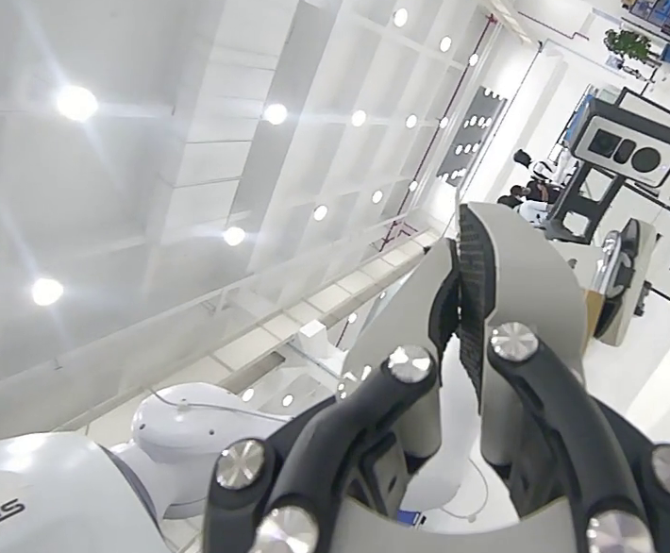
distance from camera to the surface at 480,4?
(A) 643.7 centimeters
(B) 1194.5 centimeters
(A) 643.7 centimeters

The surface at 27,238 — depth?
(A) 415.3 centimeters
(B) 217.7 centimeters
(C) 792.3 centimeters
(A) 415.3 centimeters

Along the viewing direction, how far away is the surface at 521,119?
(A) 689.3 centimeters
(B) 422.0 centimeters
(A) 689.3 centimeters

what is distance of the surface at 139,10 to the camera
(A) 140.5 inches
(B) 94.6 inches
(A) 140.5 inches

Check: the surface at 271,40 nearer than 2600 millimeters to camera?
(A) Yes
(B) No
(B) No

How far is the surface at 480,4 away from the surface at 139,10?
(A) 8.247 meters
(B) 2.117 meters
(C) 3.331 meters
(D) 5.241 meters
(D) 5.241 meters

